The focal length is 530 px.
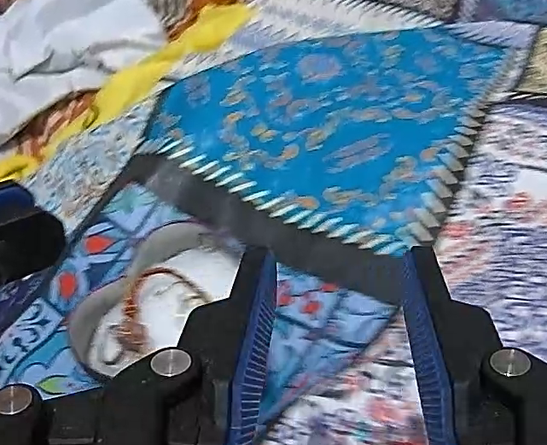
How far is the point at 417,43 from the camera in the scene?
42.3cm

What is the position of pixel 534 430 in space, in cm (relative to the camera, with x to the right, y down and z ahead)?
(3.7, 3.2, 6.7)

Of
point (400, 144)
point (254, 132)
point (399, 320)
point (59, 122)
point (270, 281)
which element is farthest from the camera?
point (59, 122)

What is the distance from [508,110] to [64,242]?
291 millimetres

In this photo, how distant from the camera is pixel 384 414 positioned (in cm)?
19.9

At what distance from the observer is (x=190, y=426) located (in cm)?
7.3

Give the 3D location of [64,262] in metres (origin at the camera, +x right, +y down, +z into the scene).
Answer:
(-0.134, 0.029, 0.321)

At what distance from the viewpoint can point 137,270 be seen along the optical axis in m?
0.27

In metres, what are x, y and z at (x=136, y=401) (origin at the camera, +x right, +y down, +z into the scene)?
(-0.021, 0.028, 0.075)

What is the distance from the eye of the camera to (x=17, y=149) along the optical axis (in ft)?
2.22

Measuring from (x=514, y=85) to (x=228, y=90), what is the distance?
223 millimetres

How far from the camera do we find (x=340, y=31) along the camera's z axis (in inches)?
21.57

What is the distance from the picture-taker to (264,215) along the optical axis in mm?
323

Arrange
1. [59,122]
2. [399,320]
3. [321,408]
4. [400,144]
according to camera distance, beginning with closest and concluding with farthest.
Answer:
[321,408], [399,320], [400,144], [59,122]

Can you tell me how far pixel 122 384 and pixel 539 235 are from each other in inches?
9.21

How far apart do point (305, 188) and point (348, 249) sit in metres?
0.06

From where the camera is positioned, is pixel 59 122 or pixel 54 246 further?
pixel 59 122

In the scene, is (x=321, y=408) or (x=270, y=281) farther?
(x=321, y=408)

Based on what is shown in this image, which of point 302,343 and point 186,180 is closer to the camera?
point 302,343

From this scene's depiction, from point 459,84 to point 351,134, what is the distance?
10.5cm

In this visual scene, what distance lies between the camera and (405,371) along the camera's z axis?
0.680ft

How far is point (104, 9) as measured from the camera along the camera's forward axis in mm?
887

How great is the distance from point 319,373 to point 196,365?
180 millimetres
